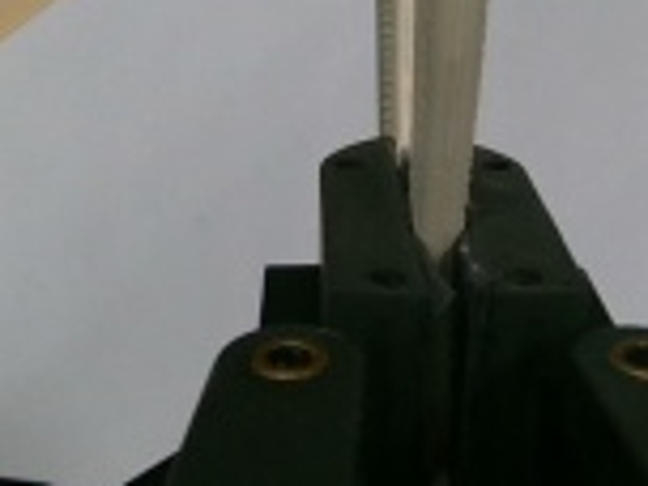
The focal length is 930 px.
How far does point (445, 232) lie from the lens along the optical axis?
0.306ft

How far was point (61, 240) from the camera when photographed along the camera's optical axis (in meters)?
0.327

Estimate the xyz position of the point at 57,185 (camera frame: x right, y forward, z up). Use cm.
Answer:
(-9.5, 33.5, 2.1)

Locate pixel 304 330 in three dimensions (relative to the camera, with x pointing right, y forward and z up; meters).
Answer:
(-0.002, 0.080, -0.007)

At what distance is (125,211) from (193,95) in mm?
50

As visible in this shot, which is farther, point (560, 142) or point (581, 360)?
point (560, 142)

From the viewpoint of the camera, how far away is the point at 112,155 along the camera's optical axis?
0.337 meters

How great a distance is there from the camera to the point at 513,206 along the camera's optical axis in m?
0.098

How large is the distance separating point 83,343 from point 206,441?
25.8 cm

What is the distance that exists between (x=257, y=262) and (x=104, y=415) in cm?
7.1

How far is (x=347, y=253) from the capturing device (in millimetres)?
91

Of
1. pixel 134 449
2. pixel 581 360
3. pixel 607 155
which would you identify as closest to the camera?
pixel 581 360

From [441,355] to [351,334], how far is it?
10 millimetres

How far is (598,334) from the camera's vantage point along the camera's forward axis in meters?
0.079

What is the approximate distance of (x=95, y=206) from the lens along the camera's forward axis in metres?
0.331

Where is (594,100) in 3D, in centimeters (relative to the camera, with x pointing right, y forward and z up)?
(9.8, 33.0, 5.2)

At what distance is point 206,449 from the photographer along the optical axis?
66 millimetres

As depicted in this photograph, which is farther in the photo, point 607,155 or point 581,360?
point 607,155

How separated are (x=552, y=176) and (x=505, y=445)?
0.812ft

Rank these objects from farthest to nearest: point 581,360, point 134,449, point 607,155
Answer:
point 607,155
point 134,449
point 581,360

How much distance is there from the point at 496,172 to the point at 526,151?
0.224 metres

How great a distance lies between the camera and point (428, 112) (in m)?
0.087
